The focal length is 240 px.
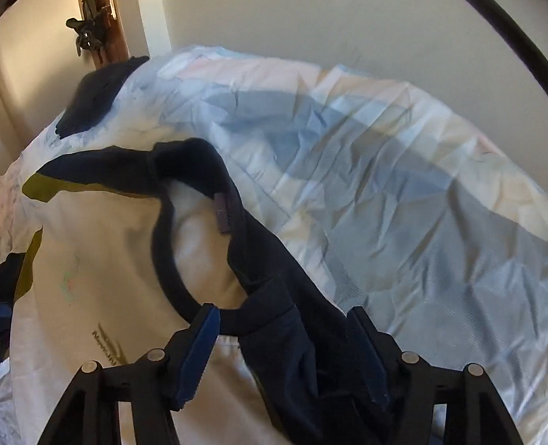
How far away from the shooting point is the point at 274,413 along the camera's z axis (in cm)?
10.8

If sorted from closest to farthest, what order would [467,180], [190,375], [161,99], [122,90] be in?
[190,375] < [467,180] < [161,99] < [122,90]

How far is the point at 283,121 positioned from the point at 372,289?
175 mm

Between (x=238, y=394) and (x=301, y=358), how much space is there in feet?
0.148

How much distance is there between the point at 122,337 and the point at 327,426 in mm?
153

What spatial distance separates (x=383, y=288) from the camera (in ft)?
0.500

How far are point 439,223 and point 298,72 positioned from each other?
21.4 cm

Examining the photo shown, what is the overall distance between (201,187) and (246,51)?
2.363 ft

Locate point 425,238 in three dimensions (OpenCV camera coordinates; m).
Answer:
(0.110, 0.010, 0.152)

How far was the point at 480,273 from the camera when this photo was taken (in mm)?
123

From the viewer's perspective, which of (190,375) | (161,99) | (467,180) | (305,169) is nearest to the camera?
(190,375)

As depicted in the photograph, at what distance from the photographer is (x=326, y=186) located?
0.675ft

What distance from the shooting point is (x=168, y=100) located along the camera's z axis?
0.300 meters

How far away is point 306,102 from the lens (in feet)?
0.715

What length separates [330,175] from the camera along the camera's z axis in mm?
205

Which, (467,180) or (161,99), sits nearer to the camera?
(467,180)

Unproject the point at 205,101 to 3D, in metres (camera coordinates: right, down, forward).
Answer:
(-0.085, -0.151, 0.268)

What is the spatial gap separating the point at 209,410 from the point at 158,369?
0.079 m

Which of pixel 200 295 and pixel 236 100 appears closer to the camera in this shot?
pixel 200 295

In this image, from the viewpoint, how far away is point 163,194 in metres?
0.228

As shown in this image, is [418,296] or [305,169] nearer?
[418,296]

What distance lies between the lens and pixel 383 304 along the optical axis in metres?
0.147

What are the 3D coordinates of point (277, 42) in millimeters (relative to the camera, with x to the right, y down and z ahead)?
(6, -548, 591)
